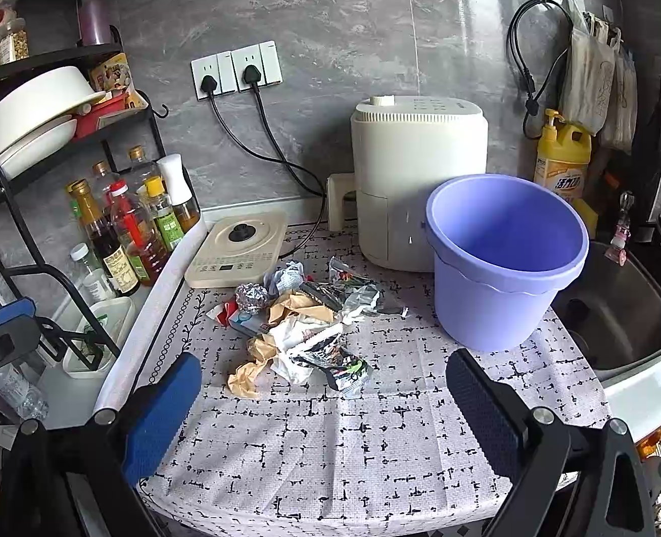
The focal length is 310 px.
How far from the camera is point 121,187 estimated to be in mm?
453

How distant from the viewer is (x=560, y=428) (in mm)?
57

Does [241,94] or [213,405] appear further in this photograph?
[241,94]

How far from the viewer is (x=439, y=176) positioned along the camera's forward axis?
1.249 feet

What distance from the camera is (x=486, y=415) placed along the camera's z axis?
0.257ft

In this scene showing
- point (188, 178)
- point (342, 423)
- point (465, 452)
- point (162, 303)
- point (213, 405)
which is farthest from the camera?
point (188, 178)

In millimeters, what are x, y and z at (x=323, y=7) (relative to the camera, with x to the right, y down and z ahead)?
(-10, -475, 418)

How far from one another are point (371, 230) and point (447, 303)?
7.06 inches

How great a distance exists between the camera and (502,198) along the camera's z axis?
371 millimetres

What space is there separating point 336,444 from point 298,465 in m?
0.05

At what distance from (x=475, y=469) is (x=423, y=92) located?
24.10 inches

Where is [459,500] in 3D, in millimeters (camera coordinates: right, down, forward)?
(128, 227, 222)

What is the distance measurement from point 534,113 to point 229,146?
0.65 m

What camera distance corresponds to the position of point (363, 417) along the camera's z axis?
32.0 centimetres

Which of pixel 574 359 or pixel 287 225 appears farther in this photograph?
pixel 287 225

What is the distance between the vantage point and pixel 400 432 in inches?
11.70

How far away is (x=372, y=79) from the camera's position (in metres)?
0.51

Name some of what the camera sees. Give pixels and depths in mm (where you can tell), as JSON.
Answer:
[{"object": "yellow detergent bottle", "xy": [563, 159], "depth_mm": 489}, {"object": "sink", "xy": [620, 316]}, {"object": "cream air fryer", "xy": [416, 180], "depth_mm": 392}, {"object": "induction cooker", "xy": [236, 248], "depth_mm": 572}, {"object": "empty purple bucket", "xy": [499, 260]}]
